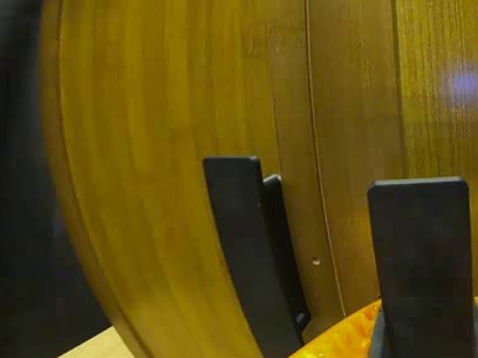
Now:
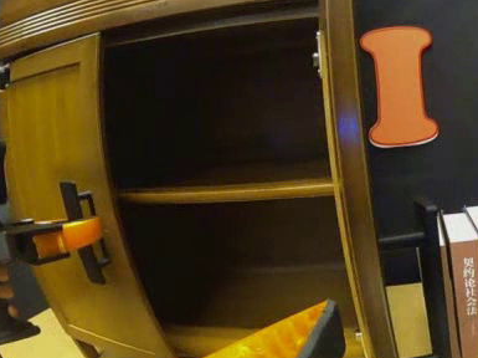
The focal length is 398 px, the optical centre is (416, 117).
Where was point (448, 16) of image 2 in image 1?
out of view
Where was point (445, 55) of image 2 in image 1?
out of view
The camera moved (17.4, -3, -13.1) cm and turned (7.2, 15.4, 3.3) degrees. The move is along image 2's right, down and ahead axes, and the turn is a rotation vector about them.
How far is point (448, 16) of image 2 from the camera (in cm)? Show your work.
In image 1: out of view, so can't triangulate
Depth by eye: about 101.6 cm
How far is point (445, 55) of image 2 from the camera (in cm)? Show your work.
In image 1: out of view, so can't triangulate
Depth by eye: about 100.6 cm
